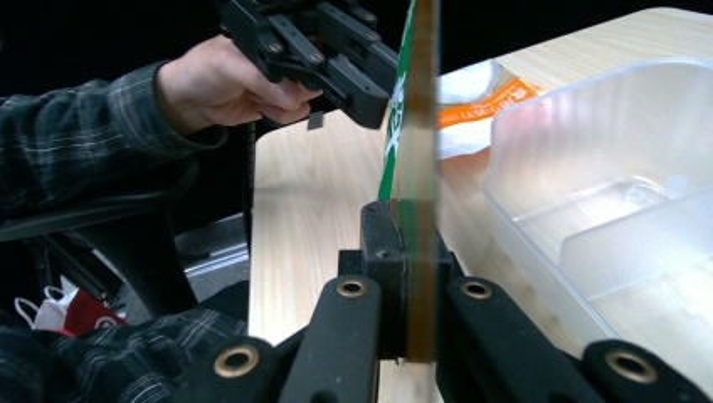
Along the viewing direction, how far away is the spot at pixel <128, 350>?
Approx. 29.6 cm

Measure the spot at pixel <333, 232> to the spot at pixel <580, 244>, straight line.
Approx. 19.2 cm

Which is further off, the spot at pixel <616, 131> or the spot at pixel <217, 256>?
The spot at pixel <217, 256>

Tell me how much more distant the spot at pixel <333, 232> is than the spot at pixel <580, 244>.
Approx. 13.6 cm

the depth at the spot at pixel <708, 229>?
Approx. 20.3 cm

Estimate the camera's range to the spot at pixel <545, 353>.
Approx. 5.4 cm

